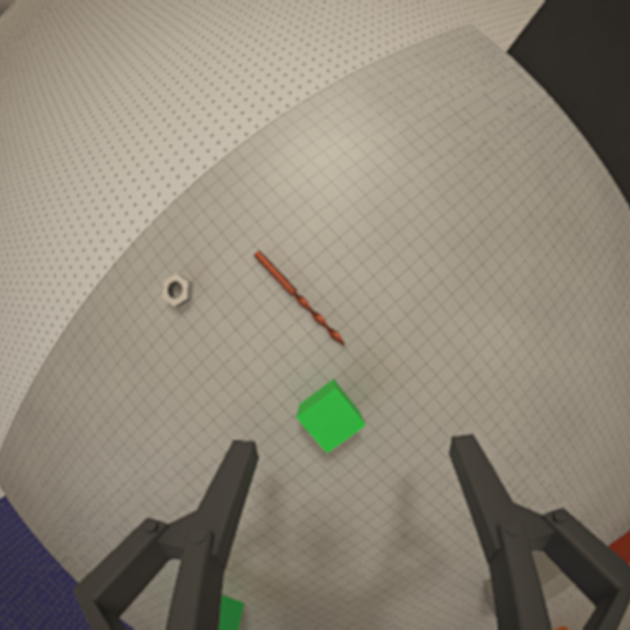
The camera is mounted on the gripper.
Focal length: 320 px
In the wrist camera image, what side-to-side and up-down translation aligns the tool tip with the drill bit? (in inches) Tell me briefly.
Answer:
1.1 inches to the left and 1.3 inches up, roughly.
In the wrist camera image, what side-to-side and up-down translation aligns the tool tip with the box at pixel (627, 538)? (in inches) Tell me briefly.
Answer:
12.5 inches to the right and 9.0 inches down, roughly.
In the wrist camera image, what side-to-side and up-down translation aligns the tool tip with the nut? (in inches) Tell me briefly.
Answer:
4.1 inches to the left and 1.6 inches up, roughly.
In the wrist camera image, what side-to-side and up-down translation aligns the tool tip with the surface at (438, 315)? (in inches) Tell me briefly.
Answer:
2.0 inches to the right and 0.8 inches up, roughly.
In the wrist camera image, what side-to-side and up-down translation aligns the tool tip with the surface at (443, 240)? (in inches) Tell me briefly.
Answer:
2.2 inches to the right and 2.5 inches up, roughly.
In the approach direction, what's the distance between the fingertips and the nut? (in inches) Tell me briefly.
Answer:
About 3.0 inches along the axis.
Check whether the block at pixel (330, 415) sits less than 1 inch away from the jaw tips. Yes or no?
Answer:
No
